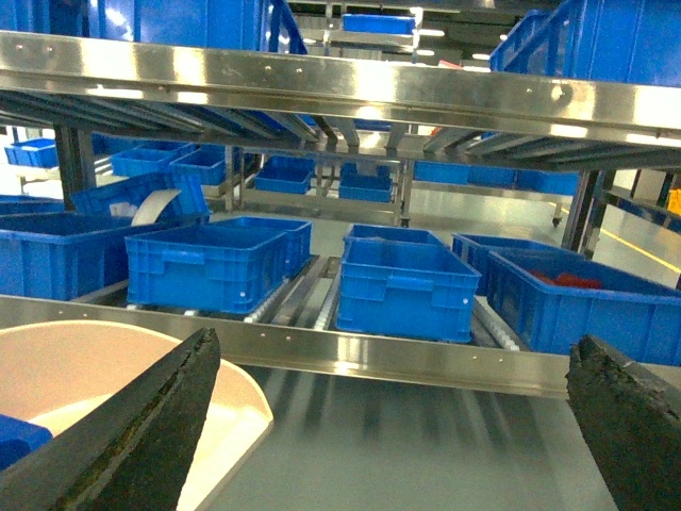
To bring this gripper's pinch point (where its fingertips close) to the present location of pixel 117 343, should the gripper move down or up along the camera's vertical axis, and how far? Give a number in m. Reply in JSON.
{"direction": "down", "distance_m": 0.031}

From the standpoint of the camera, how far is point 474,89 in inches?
29.52

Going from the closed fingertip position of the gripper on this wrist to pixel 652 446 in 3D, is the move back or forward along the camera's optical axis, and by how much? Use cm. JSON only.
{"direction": "back", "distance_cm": 2.7}

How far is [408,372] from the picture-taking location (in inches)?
34.28

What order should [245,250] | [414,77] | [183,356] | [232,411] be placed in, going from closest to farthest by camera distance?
[183,356] → [232,411] → [414,77] → [245,250]

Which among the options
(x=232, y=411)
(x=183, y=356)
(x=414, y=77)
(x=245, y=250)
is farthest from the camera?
(x=245, y=250)

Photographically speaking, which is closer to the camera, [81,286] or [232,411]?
[232,411]

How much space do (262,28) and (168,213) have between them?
37.56 inches

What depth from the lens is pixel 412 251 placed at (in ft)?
4.61

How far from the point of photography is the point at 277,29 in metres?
0.84

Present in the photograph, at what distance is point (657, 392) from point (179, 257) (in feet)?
3.42

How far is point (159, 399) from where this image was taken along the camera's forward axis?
77 millimetres

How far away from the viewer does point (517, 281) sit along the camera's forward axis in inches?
38.32

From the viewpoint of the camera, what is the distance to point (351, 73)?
741 millimetres

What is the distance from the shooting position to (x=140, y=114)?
0.96 meters

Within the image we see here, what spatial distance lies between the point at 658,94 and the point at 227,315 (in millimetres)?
978

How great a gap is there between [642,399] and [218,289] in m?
1.04

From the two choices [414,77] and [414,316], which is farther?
[414,316]

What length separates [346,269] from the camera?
96.1cm

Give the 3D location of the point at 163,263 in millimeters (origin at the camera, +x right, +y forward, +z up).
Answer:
(-451, 1036, -1)

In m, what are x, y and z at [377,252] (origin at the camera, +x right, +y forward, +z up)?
(0.095, 1.415, 0.034)

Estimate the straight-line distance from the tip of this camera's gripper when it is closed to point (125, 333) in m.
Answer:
0.25

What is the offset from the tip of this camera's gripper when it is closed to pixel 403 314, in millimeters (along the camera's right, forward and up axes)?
(121, 902, -98)

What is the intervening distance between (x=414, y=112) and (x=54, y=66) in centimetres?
66.2

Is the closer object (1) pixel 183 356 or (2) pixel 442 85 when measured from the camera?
(1) pixel 183 356

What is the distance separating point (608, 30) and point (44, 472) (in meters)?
0.93

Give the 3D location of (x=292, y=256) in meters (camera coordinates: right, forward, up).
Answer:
(-0.194, 1.464, 0.024)
